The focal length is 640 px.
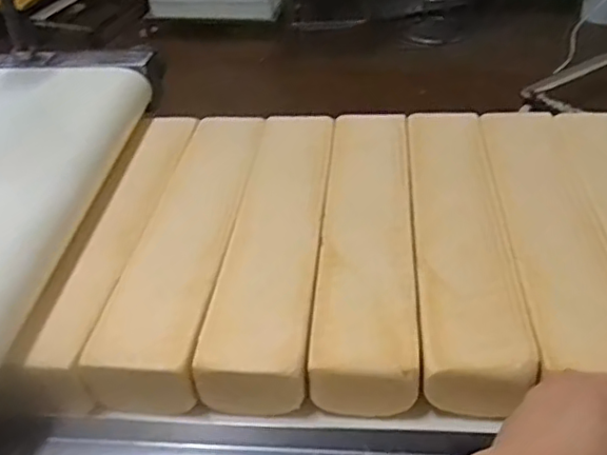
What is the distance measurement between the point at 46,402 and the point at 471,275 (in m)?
0.316

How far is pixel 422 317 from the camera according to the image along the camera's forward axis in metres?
0.457

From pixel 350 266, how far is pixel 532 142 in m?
0.257

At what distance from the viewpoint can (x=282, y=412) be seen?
446 millimetres

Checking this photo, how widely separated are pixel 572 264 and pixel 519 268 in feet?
0.137

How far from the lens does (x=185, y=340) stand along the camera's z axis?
45.4cm

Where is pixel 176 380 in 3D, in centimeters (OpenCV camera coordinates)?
(-8.7, 10.5, 43.5)

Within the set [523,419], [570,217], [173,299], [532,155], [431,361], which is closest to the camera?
[523,419]

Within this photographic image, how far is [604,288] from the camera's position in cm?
47.5

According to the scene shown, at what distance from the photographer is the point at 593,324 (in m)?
0.443

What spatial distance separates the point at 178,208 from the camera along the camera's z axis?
589mm

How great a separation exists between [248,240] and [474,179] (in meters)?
0.221

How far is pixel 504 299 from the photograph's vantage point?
466 mm

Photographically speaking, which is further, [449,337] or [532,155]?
[532,155]

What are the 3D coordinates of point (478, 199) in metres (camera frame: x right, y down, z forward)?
(0.156, -0.025, 0.567)

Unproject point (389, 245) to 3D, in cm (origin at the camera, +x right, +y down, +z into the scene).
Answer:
(7.1, 1.5, 52.3)

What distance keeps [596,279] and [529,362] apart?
11.0 cm

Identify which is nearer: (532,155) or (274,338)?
(274,338)

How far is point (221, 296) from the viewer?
19.16 inches

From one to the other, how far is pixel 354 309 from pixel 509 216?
0.569 feet

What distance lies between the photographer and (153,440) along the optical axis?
16.98 inches

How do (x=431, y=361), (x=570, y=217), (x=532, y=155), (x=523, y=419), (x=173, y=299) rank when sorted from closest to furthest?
(x=523, y=419) → (x=431, y=361) → (x=173, y=299) → (x=570, y=217) → (x=532, y=155)

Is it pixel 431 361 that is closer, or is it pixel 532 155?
pixel 431 361
